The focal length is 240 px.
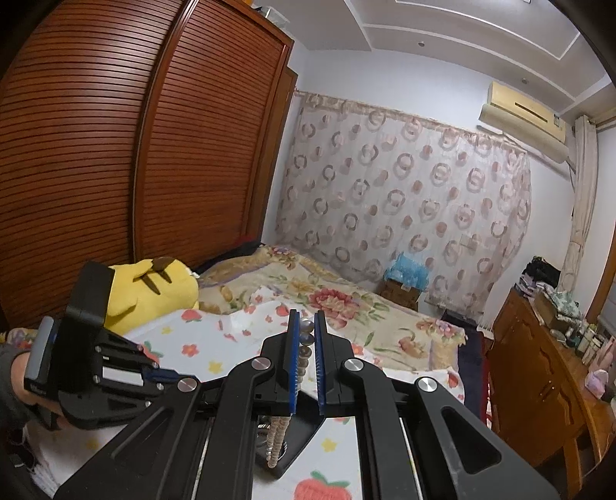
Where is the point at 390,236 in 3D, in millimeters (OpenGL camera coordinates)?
(723, 203, -1963)

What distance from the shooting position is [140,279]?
0.638 meters

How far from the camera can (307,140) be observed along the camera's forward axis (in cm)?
207.7

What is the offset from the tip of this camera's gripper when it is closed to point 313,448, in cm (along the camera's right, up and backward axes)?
(0.9, -24.7, -14.3)

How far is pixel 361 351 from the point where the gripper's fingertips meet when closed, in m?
0.819

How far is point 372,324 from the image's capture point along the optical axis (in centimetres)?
111.3

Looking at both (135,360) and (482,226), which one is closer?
(135,360)

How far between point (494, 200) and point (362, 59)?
1.770 metres

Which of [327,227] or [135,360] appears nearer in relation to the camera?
[135,360]

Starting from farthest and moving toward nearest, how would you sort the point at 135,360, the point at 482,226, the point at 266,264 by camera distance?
the point at 482,226, the point at 266,264, the point at 135,360

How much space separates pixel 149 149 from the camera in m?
0.678

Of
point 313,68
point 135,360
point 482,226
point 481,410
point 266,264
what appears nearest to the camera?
point 135,360

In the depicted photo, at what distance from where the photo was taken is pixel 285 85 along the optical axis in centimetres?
176.5

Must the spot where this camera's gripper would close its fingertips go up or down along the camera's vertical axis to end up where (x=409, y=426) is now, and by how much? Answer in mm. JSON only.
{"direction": "down", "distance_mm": 20}

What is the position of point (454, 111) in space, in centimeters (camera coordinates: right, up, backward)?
(124.7, 125.7, -142.9)

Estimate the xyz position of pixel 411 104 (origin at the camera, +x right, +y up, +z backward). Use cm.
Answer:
(90.4, 134.5, -158.8)

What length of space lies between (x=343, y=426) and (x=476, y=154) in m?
2.068

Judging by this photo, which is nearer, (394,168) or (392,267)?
(394,168)

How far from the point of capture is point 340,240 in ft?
7.148

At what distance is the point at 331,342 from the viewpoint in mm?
95

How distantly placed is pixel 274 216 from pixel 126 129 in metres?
1.900

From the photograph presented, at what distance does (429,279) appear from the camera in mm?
1870

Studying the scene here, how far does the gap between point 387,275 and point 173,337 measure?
5.712 feet

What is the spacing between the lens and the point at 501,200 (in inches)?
55.19

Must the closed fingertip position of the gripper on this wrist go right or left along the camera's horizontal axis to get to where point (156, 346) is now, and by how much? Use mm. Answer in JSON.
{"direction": "left", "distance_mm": 297}

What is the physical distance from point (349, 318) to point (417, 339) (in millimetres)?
372

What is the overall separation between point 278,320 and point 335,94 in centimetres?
207.6
